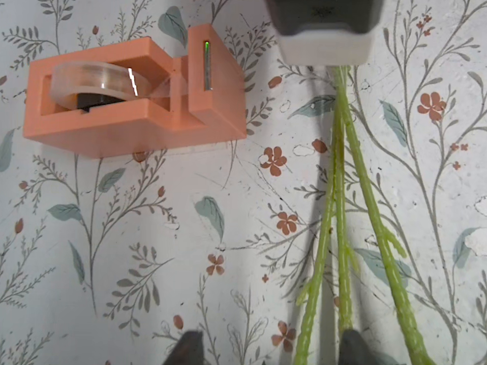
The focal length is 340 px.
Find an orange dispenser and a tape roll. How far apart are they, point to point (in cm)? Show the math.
Orange dispenser: at (192, 107), depth ≈ 17.3 cm
Tape roll: at (77, 77), depth ≈ 17.5 cm
Difference across the image ≈ 6.1 cm
Depth difference = 17.5 - 17.3 = 0.2 cm
Distance = √(difference across the image² + depth difference²) = √(6.1² + 0.2²) = 6.1 cm
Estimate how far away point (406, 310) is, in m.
0.18
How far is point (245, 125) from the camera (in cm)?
21.3
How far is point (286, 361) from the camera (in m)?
0.19
